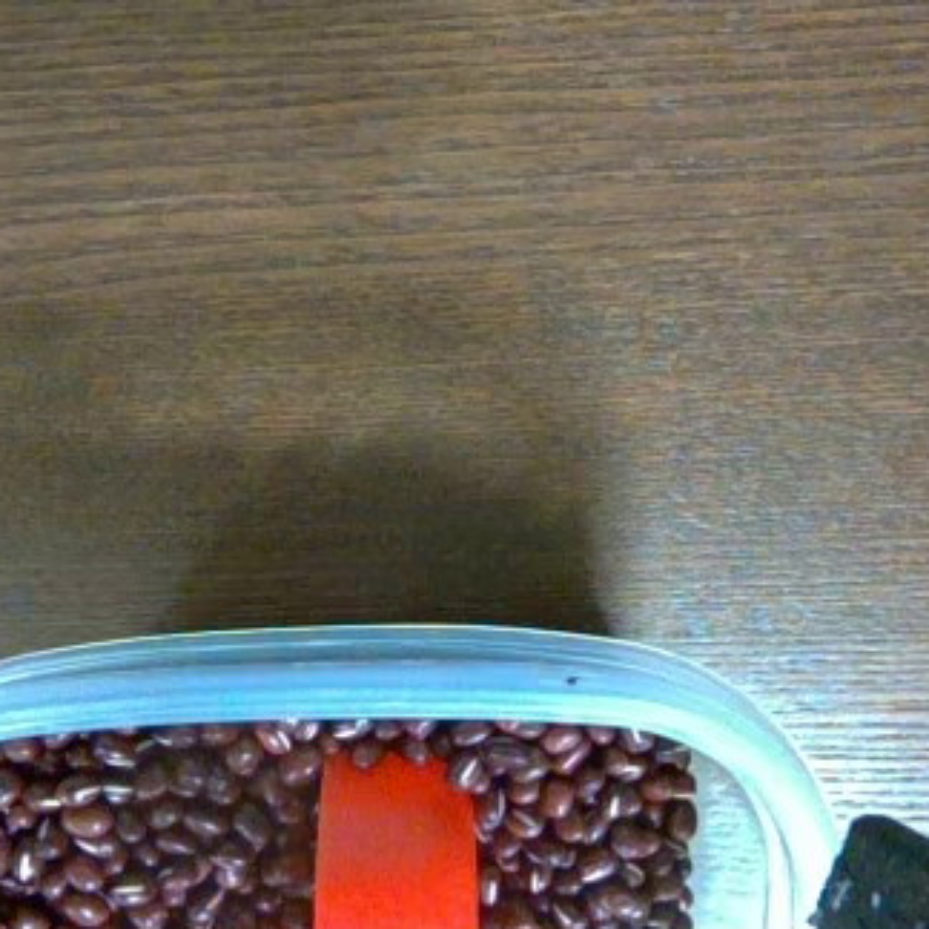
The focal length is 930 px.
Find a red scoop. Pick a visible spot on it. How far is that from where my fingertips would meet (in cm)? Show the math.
Where the fingertips would meet: pixel (391, 854), depth ~ 9.5 cm
Red scoop: pixel (397, 827), depth ~ 16.3 cm
Forward = object depth - fingertip depth = 16.3 - 9.5 = 6.8 cm
Right of the fingertips ~ 0.1 cm
Down from the fingertips ~ 2.0 cm
Distance = sqrt(forward**2 + right**2 + down**2) = sqrt(6.8**2 + 0.1**2 + 2.0**2) = 7.1 cm
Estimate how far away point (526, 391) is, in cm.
20.2
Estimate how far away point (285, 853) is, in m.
0.171
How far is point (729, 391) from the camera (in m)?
0.199
